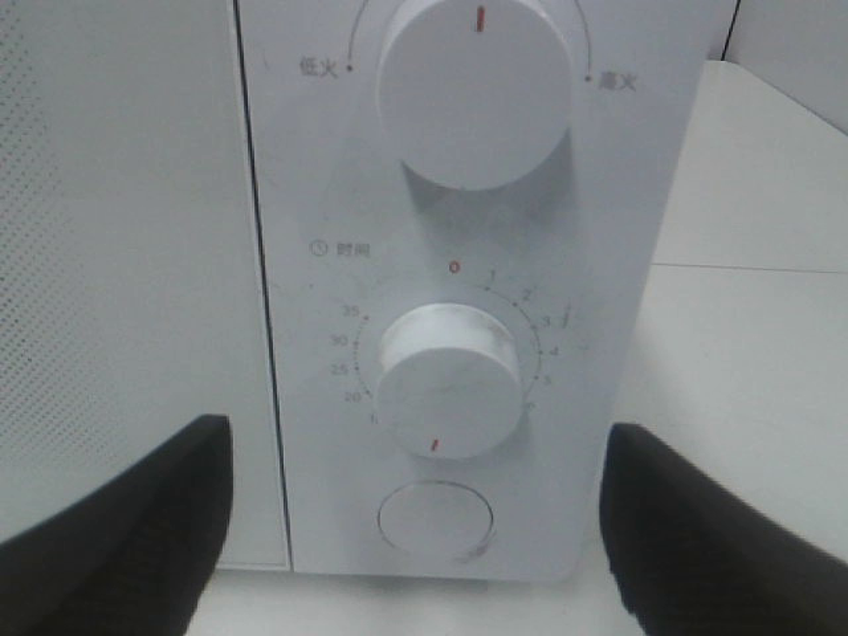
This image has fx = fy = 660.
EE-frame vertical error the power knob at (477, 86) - up by 6.4 cm
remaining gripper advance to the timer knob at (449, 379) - 3.7 cm
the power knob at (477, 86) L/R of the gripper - right
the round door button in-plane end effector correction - right by 0.5 cm, down by 6.5 cm
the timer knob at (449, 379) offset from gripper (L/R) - right by 0.7 cm
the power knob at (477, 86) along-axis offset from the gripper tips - 2.6 cm
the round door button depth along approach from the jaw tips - 6.4 cm
